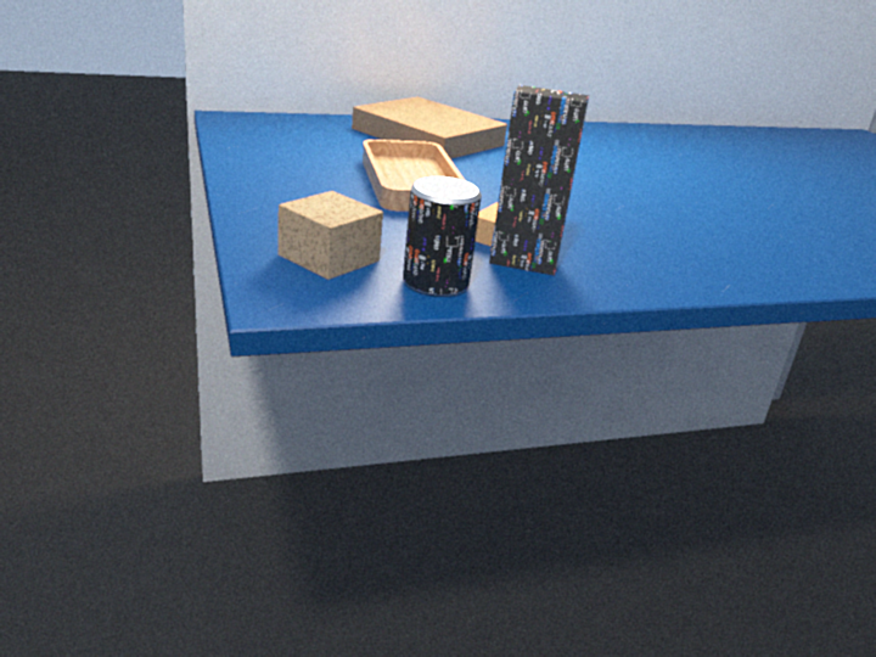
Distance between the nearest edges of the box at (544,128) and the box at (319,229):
12.9 centimetres
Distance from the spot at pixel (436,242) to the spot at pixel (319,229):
12.6 centimetres
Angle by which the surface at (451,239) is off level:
90°
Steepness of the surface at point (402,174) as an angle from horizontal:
0°
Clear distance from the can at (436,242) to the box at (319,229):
4.1 centimetres
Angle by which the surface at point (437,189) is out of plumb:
90°
